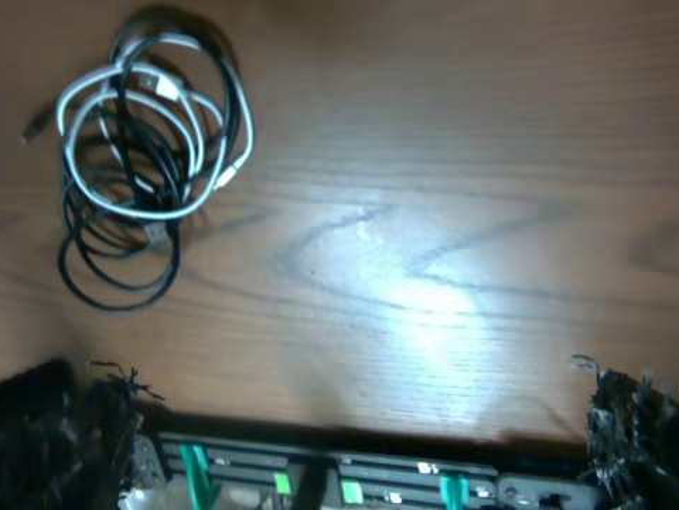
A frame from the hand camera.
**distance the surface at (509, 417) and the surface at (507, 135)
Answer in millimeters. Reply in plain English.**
The surface at (507, 135) lies at a distance from the surface at (509, 417) of about 217 millimeters.

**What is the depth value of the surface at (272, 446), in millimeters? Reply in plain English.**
The camera's distance to the surface at (272, 446) comes out to 402 millimeters.

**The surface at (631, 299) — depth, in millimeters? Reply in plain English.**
The surface at (631, 299) is at a depth of 292 millimeters.

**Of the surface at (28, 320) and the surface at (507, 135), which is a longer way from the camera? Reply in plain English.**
Of the surface at (28, 320) and the surface at (507, 135), the one farther from the camera is the surface at (28, 320).

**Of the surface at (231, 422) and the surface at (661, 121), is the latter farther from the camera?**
no

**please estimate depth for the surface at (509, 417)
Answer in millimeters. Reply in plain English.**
The surface at (509, 417) appears at a camera distance of 353 millimeters.

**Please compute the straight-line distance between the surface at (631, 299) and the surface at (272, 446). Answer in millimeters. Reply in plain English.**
The direct distance between the surface at (631, 299) and the surface at (272, 446) works out to 305 millimeters.

